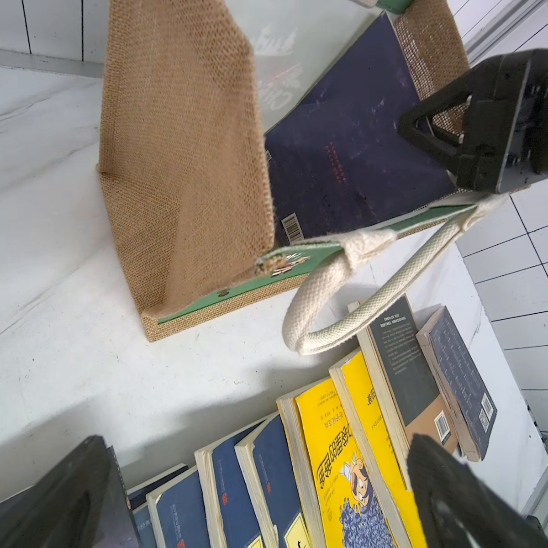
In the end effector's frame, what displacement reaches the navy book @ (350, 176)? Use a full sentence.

The hand-frame displacement from the fingertips to the navy book @ (350, 176) is 98 mm right, 32 mm up and 253 mm forward.

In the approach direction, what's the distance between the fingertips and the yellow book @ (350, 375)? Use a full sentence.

The forward distance from the fingertips along the gripper's axis to the yellow book @ (350, 375) is 205 mm.

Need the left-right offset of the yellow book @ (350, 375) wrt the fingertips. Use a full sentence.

The TCP must translate sideways to align with the yellow book @ (350, 375), by 113 mm right.

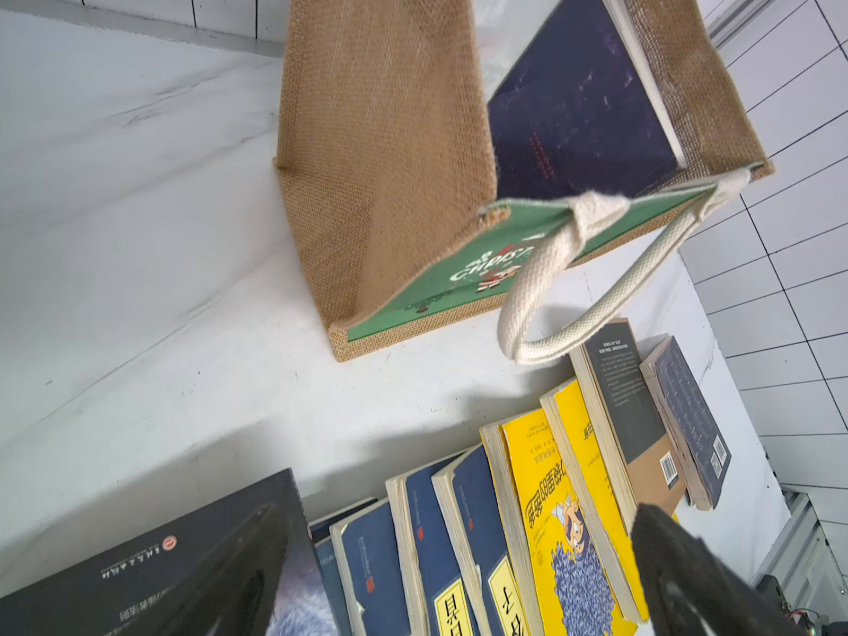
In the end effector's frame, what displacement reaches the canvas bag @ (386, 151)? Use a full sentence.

The hand-frame displacement from the fingertips to the canvas bag @ (386, 151) is 32 mm left, 78 mm up and 130 mm forward.

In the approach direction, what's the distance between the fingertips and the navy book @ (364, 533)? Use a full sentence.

The forward distance from the fingertips along the gripper's axis to the navy book @ (364, 533) is 88 mm.

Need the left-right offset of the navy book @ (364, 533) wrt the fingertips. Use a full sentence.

The TCP must translate sideways to align with the navy book @ (364, 533), by 57 mm left.

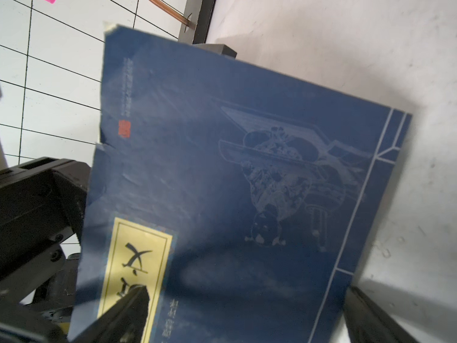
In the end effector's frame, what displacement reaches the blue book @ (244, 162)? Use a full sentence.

The hand-frame displacement from the fingertips to the blue book @ (244, 162) is 1 mm left, 55 mm up and 20 mm forward.

